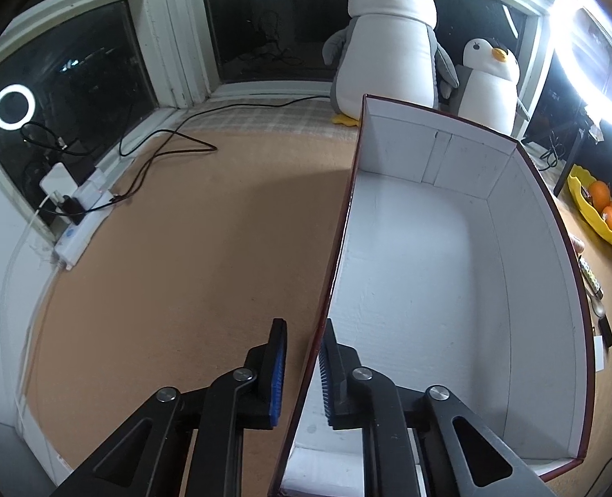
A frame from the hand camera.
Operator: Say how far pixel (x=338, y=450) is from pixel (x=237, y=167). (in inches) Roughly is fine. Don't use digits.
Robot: thirteen inches
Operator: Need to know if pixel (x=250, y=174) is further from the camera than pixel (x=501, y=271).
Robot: yes
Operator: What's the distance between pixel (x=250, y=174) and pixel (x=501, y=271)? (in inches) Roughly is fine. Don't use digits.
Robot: twelve inches
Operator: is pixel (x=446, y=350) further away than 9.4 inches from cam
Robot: no
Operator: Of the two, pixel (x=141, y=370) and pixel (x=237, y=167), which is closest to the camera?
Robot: pixel (x=141, y=370)
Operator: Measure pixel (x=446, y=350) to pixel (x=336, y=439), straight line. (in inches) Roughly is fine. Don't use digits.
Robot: five inches
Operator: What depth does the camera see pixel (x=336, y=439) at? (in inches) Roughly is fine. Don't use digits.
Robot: six inches
